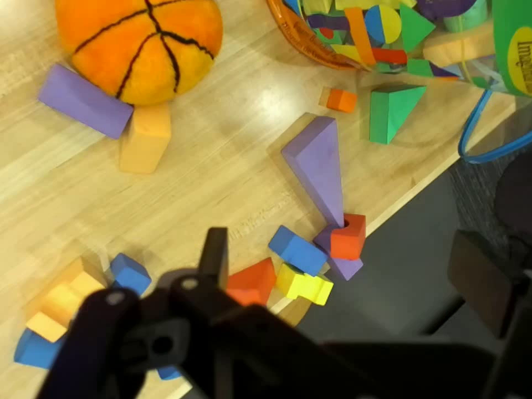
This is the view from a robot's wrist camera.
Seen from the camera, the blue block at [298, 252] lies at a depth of 54.0 centimeters.
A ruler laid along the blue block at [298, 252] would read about 7.9 centimeters.
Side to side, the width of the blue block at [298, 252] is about 3.7 centimeters.
